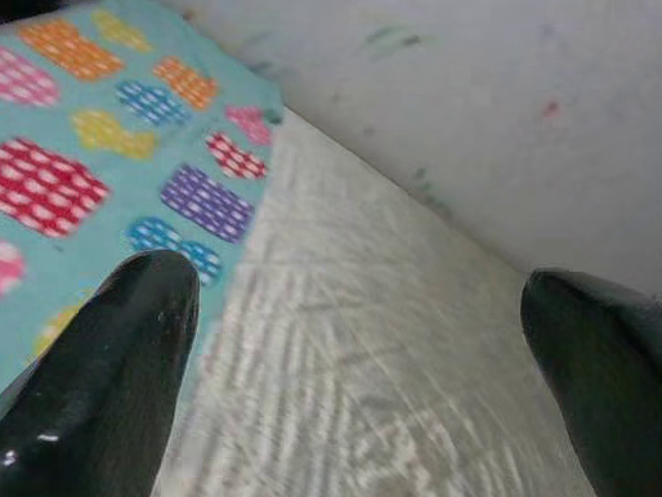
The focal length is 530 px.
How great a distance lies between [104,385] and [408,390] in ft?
2.38

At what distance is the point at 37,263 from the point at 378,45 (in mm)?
974

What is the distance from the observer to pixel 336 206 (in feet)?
3.45

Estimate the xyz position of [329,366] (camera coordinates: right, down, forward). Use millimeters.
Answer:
(-1, 154, 682)

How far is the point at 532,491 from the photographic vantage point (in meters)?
0.76

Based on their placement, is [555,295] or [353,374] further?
[353,374]

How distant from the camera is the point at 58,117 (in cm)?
70.7

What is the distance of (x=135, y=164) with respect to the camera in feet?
2.42

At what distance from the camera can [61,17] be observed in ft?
2.92

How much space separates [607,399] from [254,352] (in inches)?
22.28

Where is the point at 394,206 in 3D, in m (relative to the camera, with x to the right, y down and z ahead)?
(0.155, -0.100, 1.255)

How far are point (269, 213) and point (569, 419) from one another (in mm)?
804

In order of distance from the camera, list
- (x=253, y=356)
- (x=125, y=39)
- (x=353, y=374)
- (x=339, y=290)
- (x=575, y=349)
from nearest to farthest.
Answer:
(x=575, y=349), (x=253, y=356), (x=353, y=374), (x=339, y=290), (x=125, y=39)

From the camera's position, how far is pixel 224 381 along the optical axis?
0.56 meters

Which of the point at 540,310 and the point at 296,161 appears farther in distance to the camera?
the point at 296,161

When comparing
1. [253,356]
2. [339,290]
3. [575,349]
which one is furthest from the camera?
[339,290]

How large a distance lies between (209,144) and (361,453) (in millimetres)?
570

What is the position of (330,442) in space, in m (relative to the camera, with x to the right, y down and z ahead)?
(0.000, 0.219, 0.587)

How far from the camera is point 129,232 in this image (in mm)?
634

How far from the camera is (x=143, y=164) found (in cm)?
74.9

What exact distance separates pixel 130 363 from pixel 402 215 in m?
1.20

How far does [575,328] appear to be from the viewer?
8.3 cm

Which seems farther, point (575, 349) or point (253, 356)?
point (253, 356)
